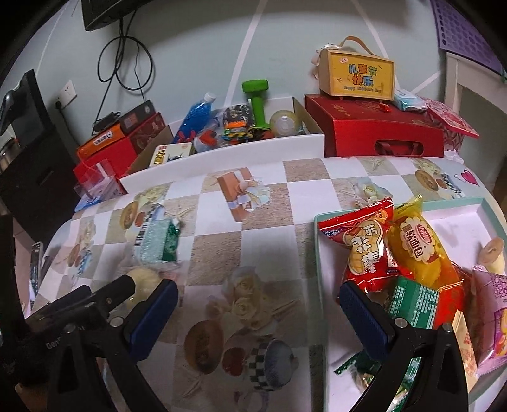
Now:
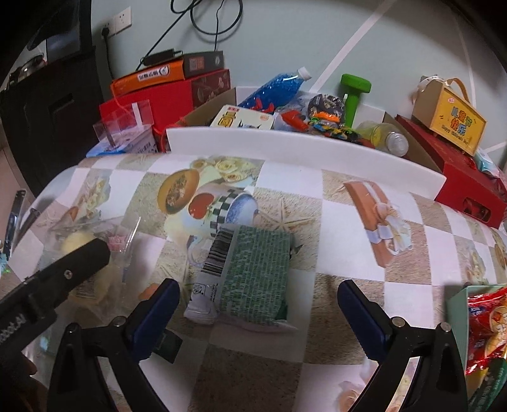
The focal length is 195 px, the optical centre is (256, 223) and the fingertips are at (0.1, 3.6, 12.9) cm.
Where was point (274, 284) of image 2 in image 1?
[159, 242]
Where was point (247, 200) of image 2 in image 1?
[160, 208]
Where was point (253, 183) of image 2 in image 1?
[164, 198]
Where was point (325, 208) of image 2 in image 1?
[201, 198]
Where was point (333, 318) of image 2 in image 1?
[203, 258]
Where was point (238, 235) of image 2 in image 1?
[148, 226]
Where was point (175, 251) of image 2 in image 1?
[130, 246]
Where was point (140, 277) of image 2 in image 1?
[116, 264]
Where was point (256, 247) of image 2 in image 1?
[154, 229]
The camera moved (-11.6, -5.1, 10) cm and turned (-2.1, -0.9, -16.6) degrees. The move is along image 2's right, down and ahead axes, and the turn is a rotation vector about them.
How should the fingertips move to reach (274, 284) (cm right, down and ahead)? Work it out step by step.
In image 1: (159, 242)
Lens distortion: too large to triangulate
Estimated depth ≈ 10.3 cm
Right of the camera = (x − centre x) × depth ÷ focal length = (274 − 256) × 10.3 ÷ 195 = 1.0 cm
Down from the camera = (y − centre y) × depth ÷ focal length = (284 − 223) × 10.3 ÷ 195 = 3.2 cm
From the fingertips = (right, down, depth) − fingertips = (1.0, 3.2, 10.3) − (0.1, 3.6, 12.9) = (0.9, -0.4, -2.6) cm
Between the fingers? maybe
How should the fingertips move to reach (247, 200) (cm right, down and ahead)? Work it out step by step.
In image 1: (160, 208)
Lens distortion: too large to triangulate
Estimated depth ≈ 16.4 cm
Right of the camera = (x − centre x) × depth ÷ focal length = (247 − 256) × 16.4 ÷ 195 = -0.8 cm
Down from the camera = (y − centre y) × depth ÷ focal length = (200 − 223) × 16.4 ÷ 195 = -1.9 cm
From the fingertips = (right, down, depth) − fingertips = (-0.8, -1.9, 16.4) − (0.1, 3.6, 12.9) = (-0.9, -5.5, 3.5) cm
Between the fingers? no
